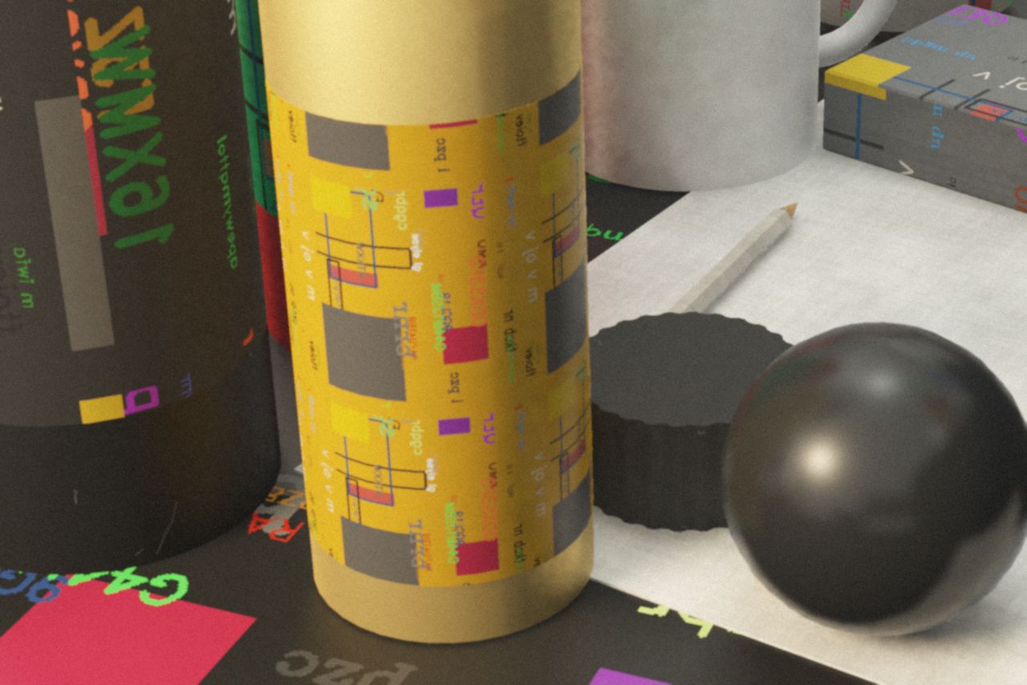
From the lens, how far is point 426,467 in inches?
18.53

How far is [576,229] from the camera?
0.47 metres

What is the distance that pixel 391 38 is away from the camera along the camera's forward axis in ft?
1.40

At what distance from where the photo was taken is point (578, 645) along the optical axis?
0.49 metres

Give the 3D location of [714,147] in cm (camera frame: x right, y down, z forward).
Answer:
(6.1, -5.9, 68.5)

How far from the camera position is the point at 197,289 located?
50.4 centimetres

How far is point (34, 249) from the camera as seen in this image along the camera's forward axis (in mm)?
482

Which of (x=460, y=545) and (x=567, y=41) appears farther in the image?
(x=460, y=545)

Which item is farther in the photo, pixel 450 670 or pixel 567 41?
pixel 450 670

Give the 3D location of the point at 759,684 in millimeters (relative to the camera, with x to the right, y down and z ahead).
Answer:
(52, 72, 476)

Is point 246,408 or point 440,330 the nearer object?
point 440,330

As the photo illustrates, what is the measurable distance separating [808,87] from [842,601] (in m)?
0.27

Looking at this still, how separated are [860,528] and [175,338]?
0.521 ft

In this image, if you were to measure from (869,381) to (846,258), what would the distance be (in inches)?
7.68

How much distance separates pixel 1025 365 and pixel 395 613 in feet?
0.64

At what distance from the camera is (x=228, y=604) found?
50.9 cm

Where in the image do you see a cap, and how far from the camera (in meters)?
[670,413], 0.519 meters

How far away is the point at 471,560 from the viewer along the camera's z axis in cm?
48.2
